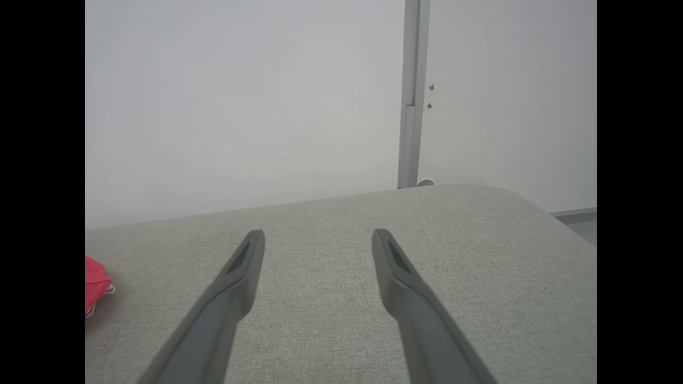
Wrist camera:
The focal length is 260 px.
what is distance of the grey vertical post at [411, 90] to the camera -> 0.603m, roughly.
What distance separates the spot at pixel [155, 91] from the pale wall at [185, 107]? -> Roughly 0.058m in a straight line.
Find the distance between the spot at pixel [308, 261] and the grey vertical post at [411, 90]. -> About 0.472m, straight-line.
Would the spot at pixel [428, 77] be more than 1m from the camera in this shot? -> no
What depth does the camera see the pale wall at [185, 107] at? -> Close to 0.482m.
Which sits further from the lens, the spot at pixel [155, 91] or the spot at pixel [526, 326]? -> That's the spot at pixel [155, 91].
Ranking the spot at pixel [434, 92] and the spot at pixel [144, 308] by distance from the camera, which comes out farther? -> The farther one is the spot at pixel [434, 92].
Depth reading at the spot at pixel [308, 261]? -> I'd say 0.296m.
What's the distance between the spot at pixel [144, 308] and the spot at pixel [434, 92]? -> It comes to 0.641m.
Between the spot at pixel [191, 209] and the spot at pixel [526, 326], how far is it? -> That's roughly 0.616m.
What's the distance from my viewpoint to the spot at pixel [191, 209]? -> Roughly 0.582m from the viewpoint.
